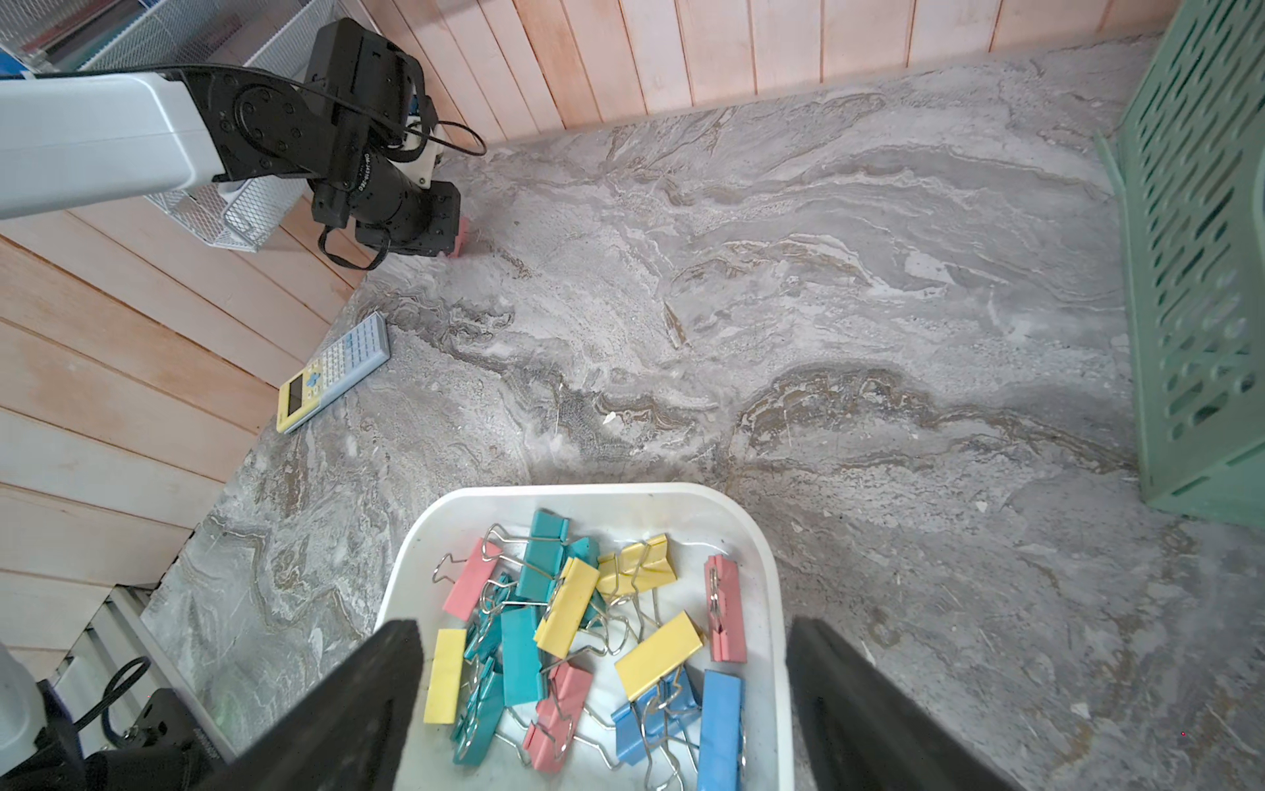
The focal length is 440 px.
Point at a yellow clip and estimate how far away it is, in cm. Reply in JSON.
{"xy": [669, 646], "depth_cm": 25.1}
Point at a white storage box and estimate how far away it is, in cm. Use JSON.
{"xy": [613, 512], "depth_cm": 28.3}
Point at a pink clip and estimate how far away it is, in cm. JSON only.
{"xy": [722, 569], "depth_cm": 26.8}
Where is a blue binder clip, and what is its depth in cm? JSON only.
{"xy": [722, 687], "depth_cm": 23.4}
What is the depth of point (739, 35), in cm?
48.5
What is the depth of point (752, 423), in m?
0.321
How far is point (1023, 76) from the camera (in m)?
0.367
